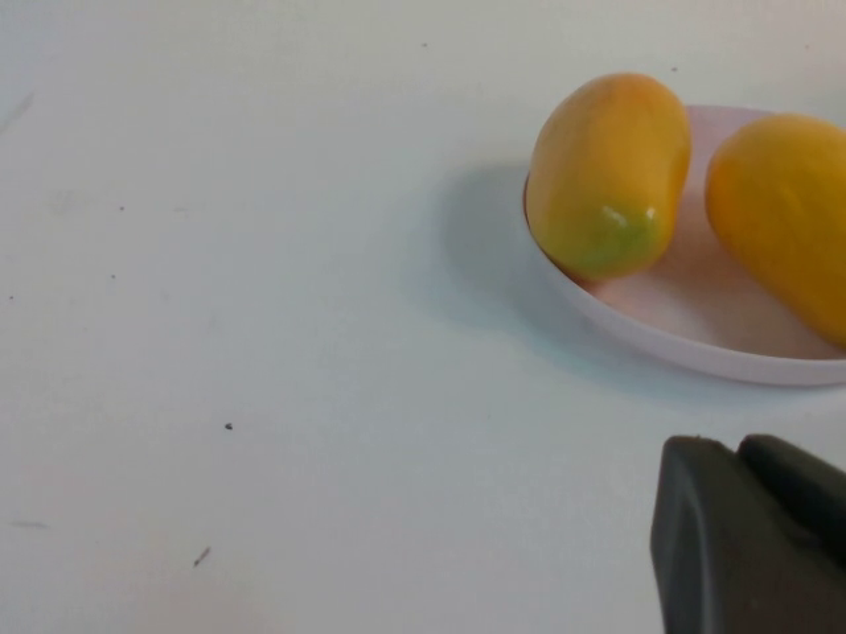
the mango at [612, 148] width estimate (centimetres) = 5.9
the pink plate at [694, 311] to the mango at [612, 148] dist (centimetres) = 7.5
